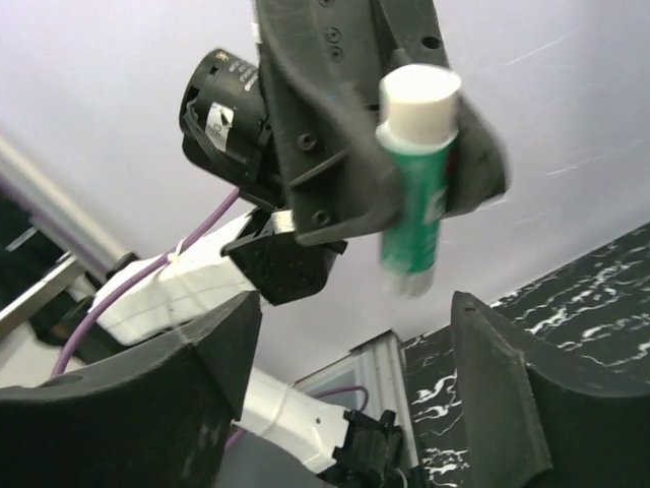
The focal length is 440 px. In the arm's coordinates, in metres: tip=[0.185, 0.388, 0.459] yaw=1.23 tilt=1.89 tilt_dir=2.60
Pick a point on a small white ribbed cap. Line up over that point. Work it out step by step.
Small white ribbed cap: pixel (421, 86)
Spot straight below the gripper: below the image
Offset right in the image ≈ 0.051 m
Offset up in the image ≈ -0.010 m (measured in the arm's xy plane; from this camera angle, the point appears above the landing spot)
Image right, in the arm's axes = (cos(yaw), sin(yaw)) = (cos(1.23), sin(1.23)) = (0.334, 0.942)
Image up, in the arm's axes = (-sin(yaw), cos(yaw)) = (-0.942, 0.334)
Move = offset right · image right + offset up · image up = 0.051 · (0.334, 0.942) + (-0.010) · (-0.942, 0.334) = (0.026, 0.045) m
Goal = tip + move = (0.185, 0.388) + (0.026, 0.045) = (0.211, 0.433) m
Length of the move = √(0.026² + 0.045²) = 0.052 m
Lined up already (within 0.02 m)? 0.052 ≥ 0.02, so no
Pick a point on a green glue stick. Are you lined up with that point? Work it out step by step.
Green glue stick: pixel (415, 132)
Spot straight below the gripper: below the image
Offset right in the image ≈ 0.045 m
Offset up in the image ≈ -0.015 m (measured in the arm's xy plane; from this camera angle, the point appears above the landing spot)
Image right, in the arm's axes = (cos(yaw), sin(yaw)) = (cos(1.23), sin(1.23)) = (0.334, 0.942)
Image up, in the arm's axes = (-sin(yaw), cos(yaw)) = (-0.942, 0.334)
Move = offset right · image right + offset up · image up = 0.045 · (0.334, 0.942) + (-0.015) · (-0.942, 0.334) = (0.029, 0.037) m
Goal = tip + move = (0.185, 0.388) + (0.029, 0.037) = (0.214, 0.425) m
Length of the move = √(0.029² + 0.037²) = 0.047 m
Lined up (within 0.02 m)? 0.047 ≥ 0.02, so no
